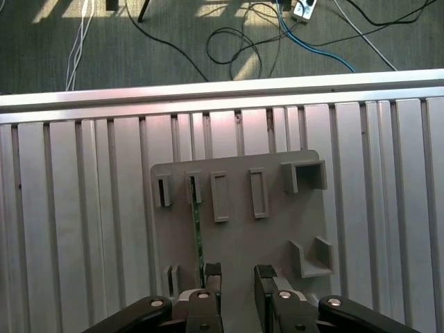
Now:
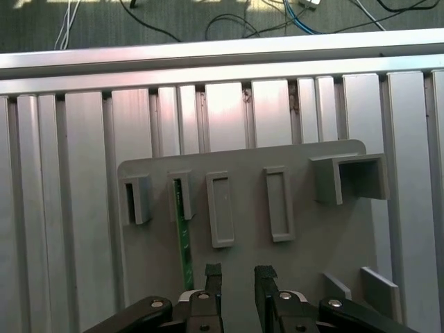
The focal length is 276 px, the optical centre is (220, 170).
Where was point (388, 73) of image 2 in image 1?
[335, 103]
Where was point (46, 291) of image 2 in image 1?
[101, 252]
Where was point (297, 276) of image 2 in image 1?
[272, 242]
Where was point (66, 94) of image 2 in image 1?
[115, 119]
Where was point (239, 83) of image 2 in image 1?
[233, 111]
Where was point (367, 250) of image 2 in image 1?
[319, 225]
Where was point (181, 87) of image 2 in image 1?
[193, 114]
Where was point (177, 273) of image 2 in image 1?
[190, 240]
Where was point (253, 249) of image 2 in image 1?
[242, 223]
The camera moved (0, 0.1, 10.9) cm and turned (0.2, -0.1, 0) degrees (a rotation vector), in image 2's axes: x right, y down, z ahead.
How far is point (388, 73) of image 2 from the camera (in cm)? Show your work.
In image 1: (335, 103)
Lens distortion: small
Without the rotation = (335, 103) rotated by (-0.2, 0.1, 0) degrees = (335, 104)
Shift in x = 335 − 388 = -53 px
Pixels from centre = 335 − 220 = 115 px
Depth = (focal length × move right − pixels from centre × move ahead) / shift = (276 × 0 − 115 × 10.9) / (-53) = (0 − 1253.5) / (-53) = -1253.5 / (-53) = 23.7 cm
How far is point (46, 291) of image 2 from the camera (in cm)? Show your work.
In image 1: (101, 252)
Lens distortion: small
Without the rotation = (101, 252) rotated by (-0.2, 0.1, 0) degrees = (101, 253)
Shift in x = 101 − 46 = 55 px
Pixels from centre = 101 − 220 = -119 px
Depth = (focal length × move right − pixels from centre × move ahead) / shift = (276 × 0 − (-119) × 10.9) / 55 = (0 − (-1297.1)) / 55 = 1297.1 / 55 = 23.6 cm
